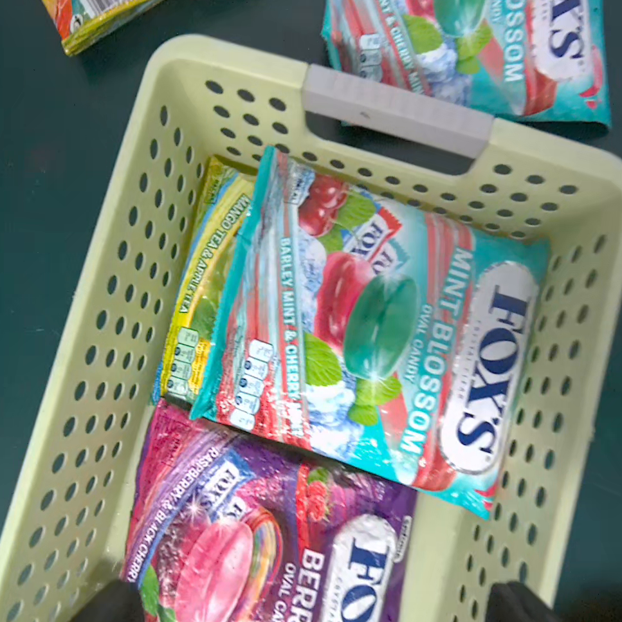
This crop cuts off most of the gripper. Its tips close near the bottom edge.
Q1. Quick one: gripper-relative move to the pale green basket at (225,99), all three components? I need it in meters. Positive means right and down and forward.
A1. -0.039, -0.100, +0.166

